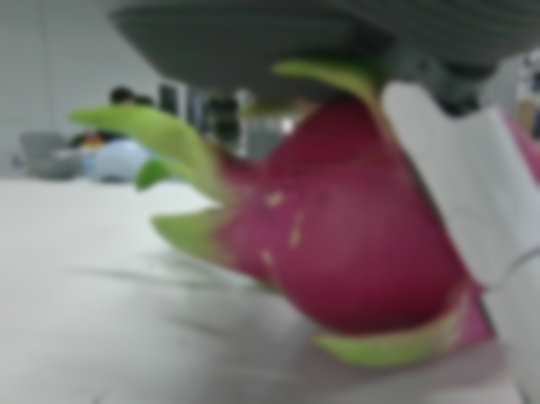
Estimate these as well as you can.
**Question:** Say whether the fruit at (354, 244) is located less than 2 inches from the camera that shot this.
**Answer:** nope

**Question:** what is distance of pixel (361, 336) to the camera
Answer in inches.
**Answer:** 4.7 inches

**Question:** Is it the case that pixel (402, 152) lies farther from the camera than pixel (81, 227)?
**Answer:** nope

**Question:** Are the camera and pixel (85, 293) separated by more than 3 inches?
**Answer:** yep

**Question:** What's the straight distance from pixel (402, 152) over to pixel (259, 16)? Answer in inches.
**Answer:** 1.7 inches

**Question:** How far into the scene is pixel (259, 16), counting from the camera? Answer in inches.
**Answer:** 3.0 inches

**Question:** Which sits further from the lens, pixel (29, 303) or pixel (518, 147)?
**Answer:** pixel (29, 303)

